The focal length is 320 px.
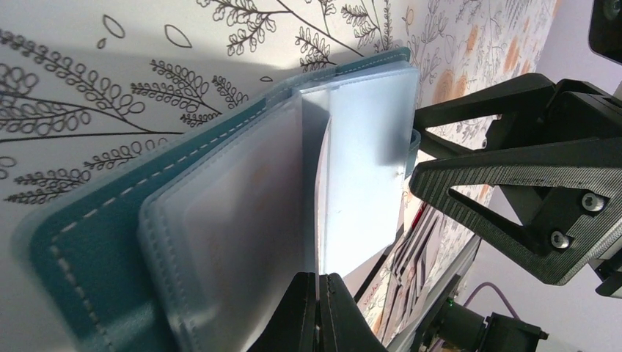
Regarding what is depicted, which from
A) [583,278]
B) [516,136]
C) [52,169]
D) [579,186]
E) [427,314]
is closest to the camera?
[52,169]

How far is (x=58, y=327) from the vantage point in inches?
2.66

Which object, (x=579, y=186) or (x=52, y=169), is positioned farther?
(x=579, y=186)

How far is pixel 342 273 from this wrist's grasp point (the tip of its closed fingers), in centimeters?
5.9

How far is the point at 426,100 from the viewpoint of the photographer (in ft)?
0.664

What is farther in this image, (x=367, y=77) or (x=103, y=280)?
(x=367, y=77)

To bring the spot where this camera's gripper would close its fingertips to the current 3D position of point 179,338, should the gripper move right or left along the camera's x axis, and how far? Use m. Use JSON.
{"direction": "left", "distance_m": 0.034}

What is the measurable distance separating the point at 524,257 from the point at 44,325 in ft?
0.548

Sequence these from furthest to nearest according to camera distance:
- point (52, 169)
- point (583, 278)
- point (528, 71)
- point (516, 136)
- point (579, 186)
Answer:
point (583, 278) → point (528, 71) → point (516, 136) → point (579, 186) → point (52, 169)

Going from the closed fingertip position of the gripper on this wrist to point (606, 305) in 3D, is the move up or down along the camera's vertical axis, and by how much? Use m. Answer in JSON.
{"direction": "down", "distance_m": 0.223}

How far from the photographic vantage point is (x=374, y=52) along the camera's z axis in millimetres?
137

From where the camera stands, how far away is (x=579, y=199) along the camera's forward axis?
122mm

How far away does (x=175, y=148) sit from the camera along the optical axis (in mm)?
75

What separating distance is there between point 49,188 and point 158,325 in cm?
4.0

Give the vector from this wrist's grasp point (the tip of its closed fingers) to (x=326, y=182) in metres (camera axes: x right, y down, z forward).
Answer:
(0.004, -0.031, 0.025)

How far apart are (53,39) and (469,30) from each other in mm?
248

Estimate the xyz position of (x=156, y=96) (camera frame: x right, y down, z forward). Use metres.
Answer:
(-0.035, -0.018, 0.071)

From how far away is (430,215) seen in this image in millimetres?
284

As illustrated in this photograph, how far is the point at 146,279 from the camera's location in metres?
0.072

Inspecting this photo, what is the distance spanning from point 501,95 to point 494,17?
0.486 feet

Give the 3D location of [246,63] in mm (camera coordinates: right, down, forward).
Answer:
(-18, -31, 87)

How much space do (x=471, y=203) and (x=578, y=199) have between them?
3.8 centimetres

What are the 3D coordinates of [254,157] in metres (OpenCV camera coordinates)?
(-0.015, -0.005, 0.084)

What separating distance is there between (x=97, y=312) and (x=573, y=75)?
30.97 inches

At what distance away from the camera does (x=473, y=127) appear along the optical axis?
33.2 cm

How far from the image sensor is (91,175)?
66mm

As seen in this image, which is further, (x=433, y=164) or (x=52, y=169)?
(x=433, y=164)
